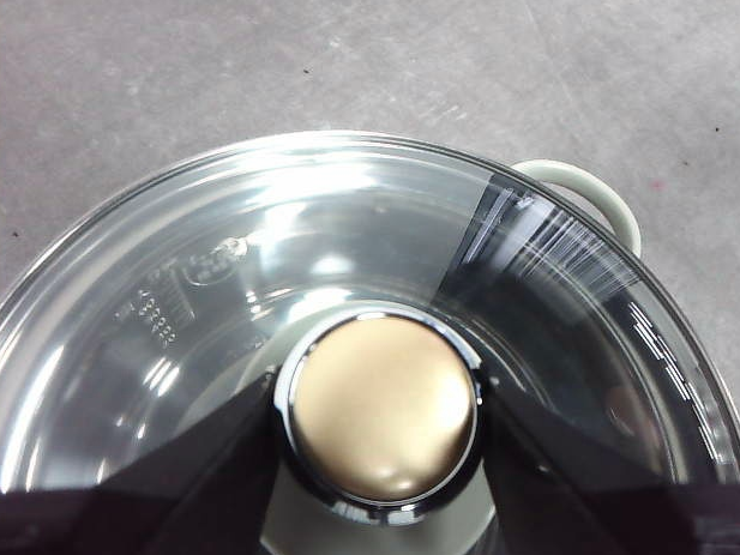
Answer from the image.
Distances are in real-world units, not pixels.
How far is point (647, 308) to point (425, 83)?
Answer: 289 mm
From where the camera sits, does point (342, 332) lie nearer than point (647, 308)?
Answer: yes
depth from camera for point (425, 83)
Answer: 427 mm
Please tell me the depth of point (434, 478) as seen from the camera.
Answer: 101 mm
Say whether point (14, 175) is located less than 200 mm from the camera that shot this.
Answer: no
